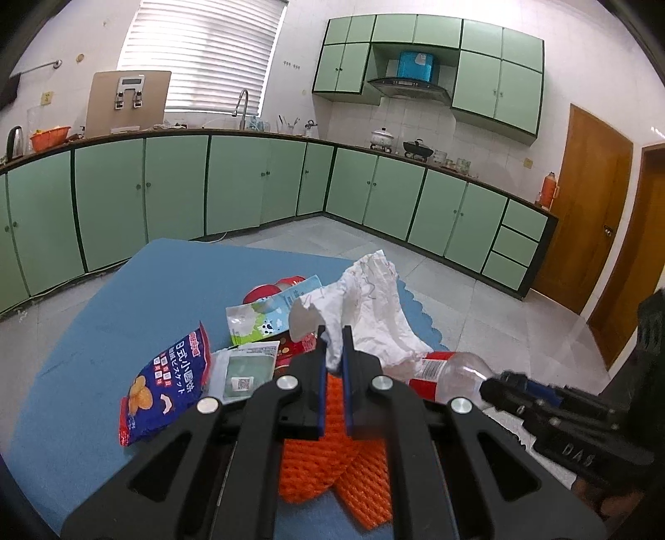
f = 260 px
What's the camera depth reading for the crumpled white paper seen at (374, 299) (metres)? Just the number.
0.17
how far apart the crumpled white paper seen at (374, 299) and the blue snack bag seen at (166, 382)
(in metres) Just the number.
0.19
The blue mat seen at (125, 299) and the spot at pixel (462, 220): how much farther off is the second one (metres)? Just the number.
1.56
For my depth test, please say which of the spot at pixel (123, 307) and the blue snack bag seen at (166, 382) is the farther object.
spot at pixel (123, 307)
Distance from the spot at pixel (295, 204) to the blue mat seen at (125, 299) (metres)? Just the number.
2.00
